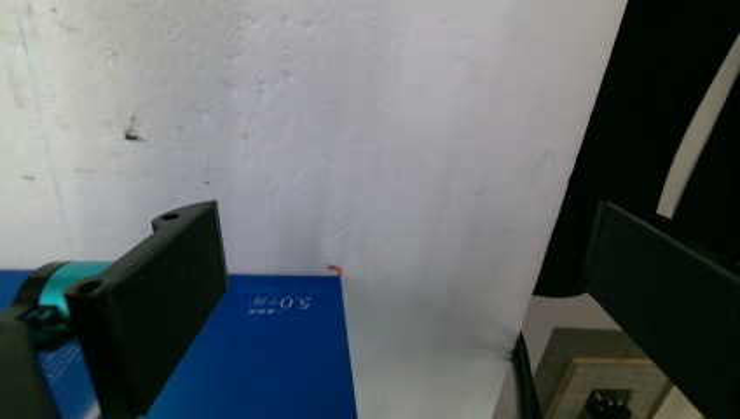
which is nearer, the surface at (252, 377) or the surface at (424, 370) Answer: The surface at (252, 377).
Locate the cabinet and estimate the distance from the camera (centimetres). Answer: There isn't a cabinet in this view.
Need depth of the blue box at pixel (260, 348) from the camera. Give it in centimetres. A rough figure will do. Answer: 18 centimeters.
